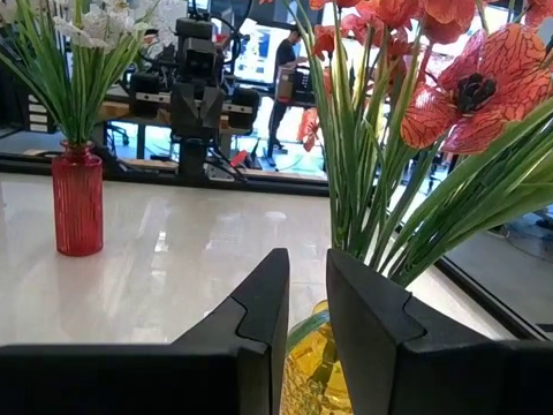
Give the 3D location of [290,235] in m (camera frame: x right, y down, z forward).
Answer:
(0.020, 0.039, 0.524)

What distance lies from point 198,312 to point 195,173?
0.381 meters

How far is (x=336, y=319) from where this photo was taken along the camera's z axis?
0.315ft

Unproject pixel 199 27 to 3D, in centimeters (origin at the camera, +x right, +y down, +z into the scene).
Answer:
(-10.7, -25.3, 51.9)

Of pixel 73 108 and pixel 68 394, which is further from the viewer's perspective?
pixel 73 108

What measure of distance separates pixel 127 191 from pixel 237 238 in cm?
21.4

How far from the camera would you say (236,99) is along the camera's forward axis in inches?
23.02

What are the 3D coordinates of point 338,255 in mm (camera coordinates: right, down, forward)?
(17, 13, 101)

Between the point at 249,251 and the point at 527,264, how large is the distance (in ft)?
8.463

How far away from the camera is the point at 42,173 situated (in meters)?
0.635

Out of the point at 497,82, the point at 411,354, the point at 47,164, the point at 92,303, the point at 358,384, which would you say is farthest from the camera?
the point at 47,164

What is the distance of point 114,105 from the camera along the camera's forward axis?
1.763 feet

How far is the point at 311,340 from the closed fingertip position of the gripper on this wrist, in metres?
0.148

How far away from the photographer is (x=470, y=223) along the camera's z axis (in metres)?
0.178

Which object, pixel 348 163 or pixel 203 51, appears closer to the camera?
pixel 348 163

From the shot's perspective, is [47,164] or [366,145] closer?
[366,145]

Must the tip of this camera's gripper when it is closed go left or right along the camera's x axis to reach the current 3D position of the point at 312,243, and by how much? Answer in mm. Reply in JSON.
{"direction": "right", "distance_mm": 38}

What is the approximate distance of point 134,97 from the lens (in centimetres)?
54.0

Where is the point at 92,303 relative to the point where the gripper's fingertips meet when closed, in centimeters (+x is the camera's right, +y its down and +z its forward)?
(-17.8, 7.0, 23.0)

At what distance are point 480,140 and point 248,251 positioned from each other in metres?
0.343

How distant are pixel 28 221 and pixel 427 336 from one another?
0.511 meters

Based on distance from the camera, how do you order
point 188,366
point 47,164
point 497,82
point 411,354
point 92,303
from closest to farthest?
point 188,366
point 411,354
point 497,82
point 92,303
point 47,164

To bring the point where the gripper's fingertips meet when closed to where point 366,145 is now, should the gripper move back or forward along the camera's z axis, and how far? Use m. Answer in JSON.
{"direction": "forward", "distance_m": 0.077}

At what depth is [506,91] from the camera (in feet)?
0.518

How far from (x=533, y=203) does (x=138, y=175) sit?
2.033 ft

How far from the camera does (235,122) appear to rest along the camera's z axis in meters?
0.598

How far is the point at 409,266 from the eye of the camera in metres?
0.189
